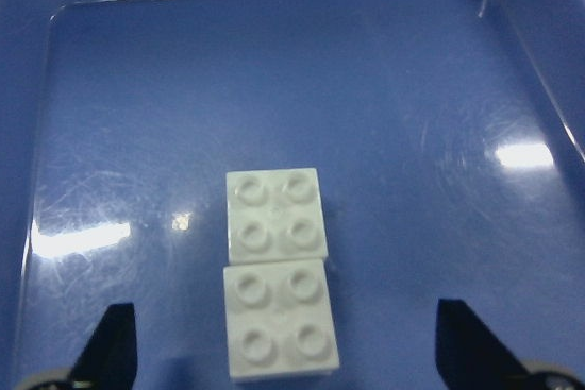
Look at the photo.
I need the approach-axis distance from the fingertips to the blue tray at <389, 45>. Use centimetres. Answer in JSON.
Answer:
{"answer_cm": 7.9}
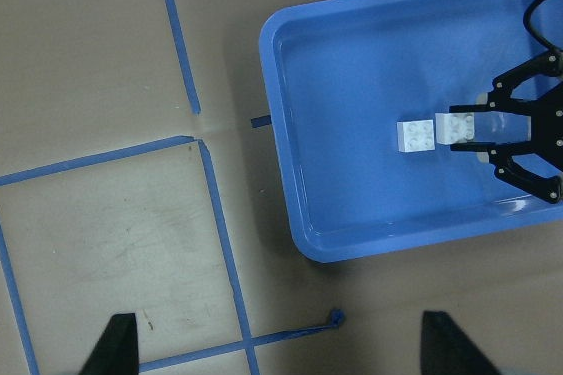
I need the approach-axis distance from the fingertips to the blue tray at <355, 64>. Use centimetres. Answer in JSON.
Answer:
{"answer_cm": 35.5}
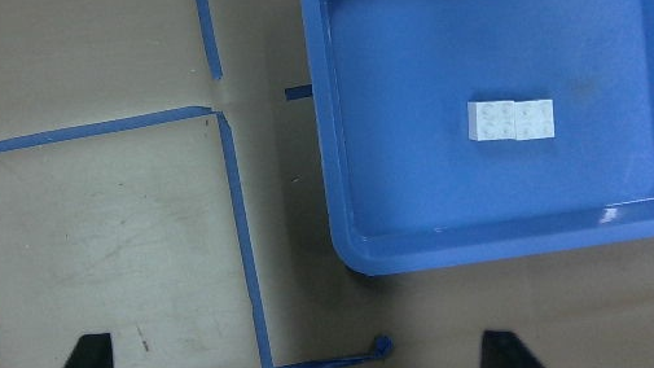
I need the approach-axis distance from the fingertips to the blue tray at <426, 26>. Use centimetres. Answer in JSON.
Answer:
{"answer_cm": 36.5}
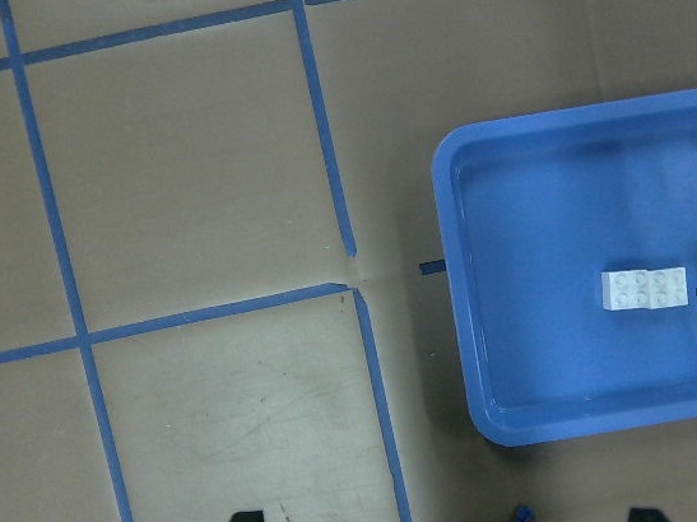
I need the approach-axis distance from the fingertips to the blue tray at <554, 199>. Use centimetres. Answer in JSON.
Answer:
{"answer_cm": 36.1}
